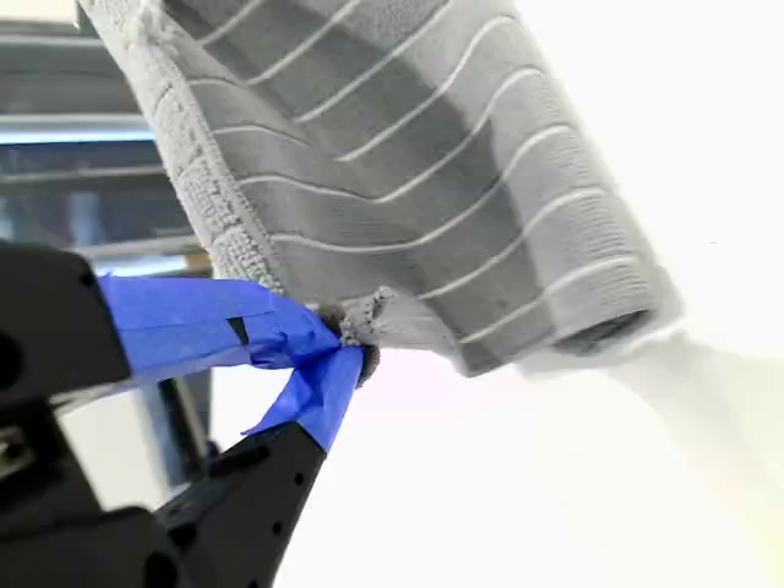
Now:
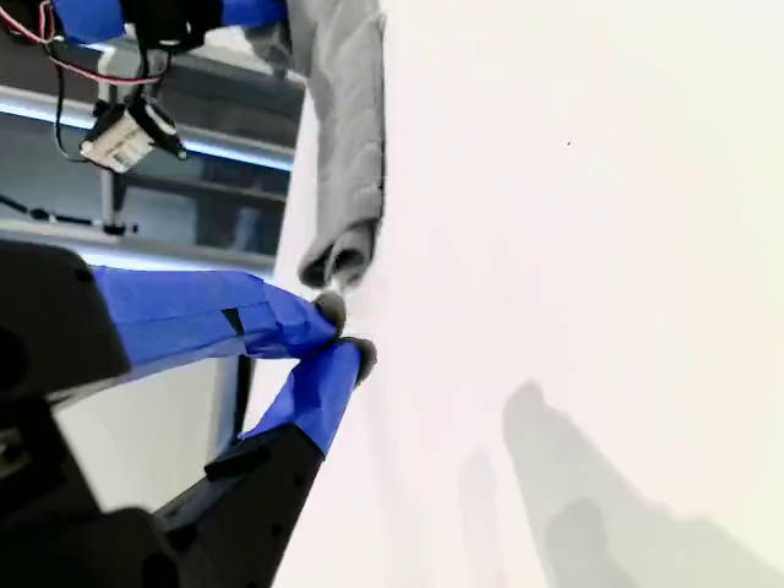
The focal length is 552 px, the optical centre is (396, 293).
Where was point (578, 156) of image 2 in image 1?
out of view
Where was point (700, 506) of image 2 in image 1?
out of view
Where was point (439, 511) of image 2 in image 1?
out of view
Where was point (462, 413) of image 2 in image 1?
out of view
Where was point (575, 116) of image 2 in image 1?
out of view
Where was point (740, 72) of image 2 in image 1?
out of view
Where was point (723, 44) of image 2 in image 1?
out of view
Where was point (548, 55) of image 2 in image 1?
out of view
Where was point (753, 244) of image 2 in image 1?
out of view
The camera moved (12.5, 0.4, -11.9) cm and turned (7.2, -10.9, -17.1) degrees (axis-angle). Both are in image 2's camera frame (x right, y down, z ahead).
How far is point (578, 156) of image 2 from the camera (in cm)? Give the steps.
In image 1: out of view, so can't triangulate
Estimated depth ≈ 14.3 cm
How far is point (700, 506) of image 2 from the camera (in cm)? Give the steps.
In image 1: out of view, so can't triangulate
Estimated depth ≈ 9.9 cm
